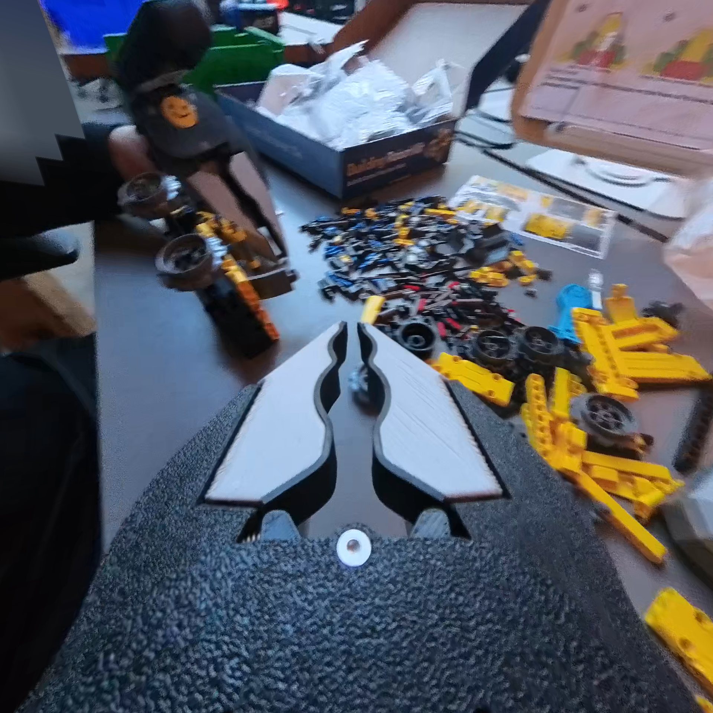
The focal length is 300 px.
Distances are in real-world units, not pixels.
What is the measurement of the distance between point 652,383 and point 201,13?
413 mm

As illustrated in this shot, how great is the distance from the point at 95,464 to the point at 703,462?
18.72 inches

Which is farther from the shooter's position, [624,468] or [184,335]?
[184,335]

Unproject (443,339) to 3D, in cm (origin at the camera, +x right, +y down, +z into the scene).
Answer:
(7.4, -1.5, 25.5)

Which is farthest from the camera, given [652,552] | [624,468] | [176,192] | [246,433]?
[176,192]

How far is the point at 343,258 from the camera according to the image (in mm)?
315

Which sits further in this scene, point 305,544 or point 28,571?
point 28,571

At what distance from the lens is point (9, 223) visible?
30.7 centimetres

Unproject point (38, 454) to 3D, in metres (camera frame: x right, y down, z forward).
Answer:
(-0.263, 0.081, 0.247)

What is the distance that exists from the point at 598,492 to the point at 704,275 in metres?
0.23

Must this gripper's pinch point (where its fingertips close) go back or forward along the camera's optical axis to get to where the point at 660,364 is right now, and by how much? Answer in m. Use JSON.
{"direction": "forward", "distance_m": 0.079}

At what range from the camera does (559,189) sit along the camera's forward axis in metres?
0.43

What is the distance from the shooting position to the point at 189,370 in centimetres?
23.3

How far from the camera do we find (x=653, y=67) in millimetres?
323

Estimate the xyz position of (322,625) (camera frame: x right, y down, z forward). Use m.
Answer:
(-0.005, 0.039, 0.043)

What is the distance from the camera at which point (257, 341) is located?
22.9cm

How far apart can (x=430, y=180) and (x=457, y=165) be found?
0.07m

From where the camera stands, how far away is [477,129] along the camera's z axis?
58.0 centimetres

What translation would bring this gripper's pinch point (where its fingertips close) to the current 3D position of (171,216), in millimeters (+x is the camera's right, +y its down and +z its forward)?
(-130, -84, 57)

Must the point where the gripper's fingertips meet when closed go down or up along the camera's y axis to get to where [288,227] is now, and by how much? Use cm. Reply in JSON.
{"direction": "up", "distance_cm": 14.2}

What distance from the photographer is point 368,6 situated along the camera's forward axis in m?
0.55

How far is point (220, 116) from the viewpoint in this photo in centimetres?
27.6

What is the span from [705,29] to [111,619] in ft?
1.95

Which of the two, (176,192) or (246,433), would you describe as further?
(176,192)

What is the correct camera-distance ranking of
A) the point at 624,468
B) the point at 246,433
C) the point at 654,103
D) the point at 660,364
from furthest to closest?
1. the point at 654,103
2. the point at 660,364
3. the point at 624,468
4. the point at 246,433

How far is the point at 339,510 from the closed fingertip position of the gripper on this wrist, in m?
0.11

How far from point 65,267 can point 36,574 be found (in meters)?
1.79
